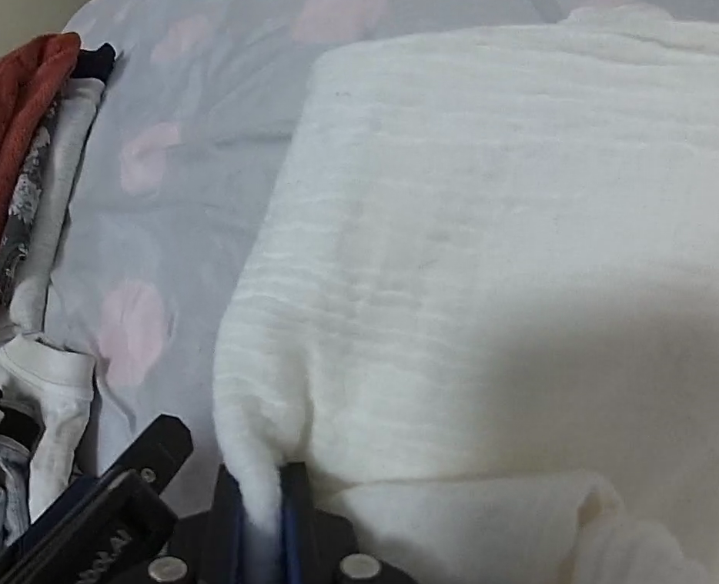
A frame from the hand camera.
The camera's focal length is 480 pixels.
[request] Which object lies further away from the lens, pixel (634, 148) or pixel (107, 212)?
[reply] pixel (107, 212)
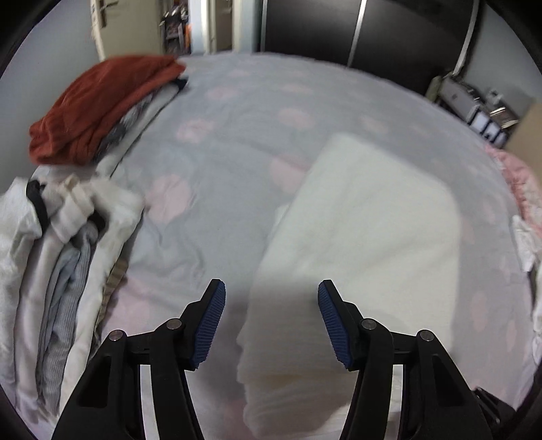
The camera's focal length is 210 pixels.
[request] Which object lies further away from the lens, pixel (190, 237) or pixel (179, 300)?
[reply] pixel (190, 237)
